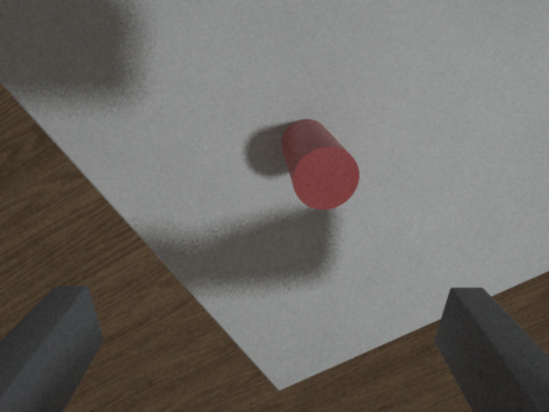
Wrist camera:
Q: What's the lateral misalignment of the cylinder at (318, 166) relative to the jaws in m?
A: right: 0.015 metres
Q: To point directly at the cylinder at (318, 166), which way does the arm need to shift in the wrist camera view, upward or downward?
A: up
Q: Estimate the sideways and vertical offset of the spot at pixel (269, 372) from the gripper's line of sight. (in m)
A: left: 0.001 metres, then down: 0.111 metres
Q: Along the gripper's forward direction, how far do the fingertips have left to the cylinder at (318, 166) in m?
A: about 0.028 metres
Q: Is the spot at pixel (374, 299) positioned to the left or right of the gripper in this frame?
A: right
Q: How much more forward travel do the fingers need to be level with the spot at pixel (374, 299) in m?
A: about 0.072 metres
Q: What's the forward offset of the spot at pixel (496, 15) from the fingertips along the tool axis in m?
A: about 0.075 metres
